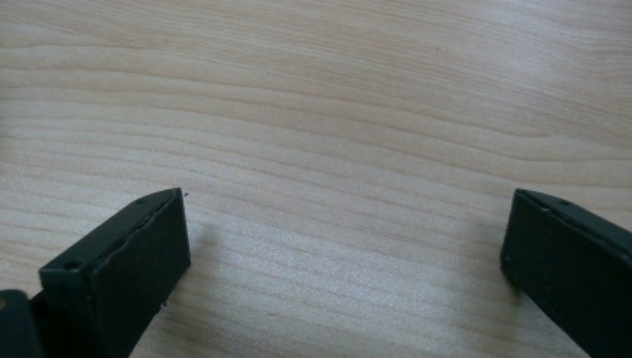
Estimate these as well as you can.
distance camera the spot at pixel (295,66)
Approx. 0.130m.
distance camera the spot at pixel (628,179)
Approx. 0.107m.
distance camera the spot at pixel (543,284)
Approx. 0.071m.
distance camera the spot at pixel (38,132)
Approx. 0.116m.
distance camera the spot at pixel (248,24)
Approx. 0.142m.
